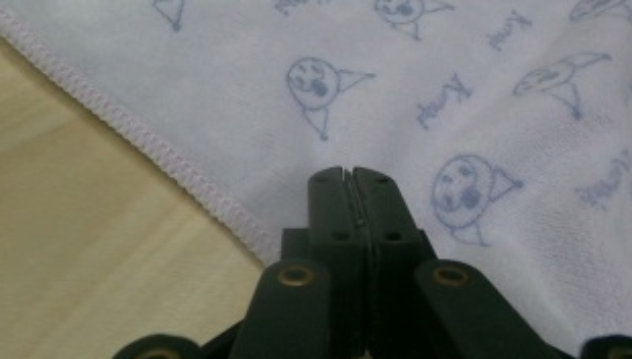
Q: how far away is the cloth at <486, 56> from the camera in this shot
1) 21.7 in
2) 9.7 in
3) 6.5 in
4) 14.5 in
A: 3) 6.5 in
Q: Which one is closer up, pixel <249, 194> or pixel <341, 325>?
1) pixel <341, 325>
2) pixel <249, 194>
A: 1) pixel <341, 325>
Q: Measure the cloth at <486, 56> to pixel <606, 251>, straight line.
1) 3.2 in
2) 2.0 in
A: 1) 3.2 in
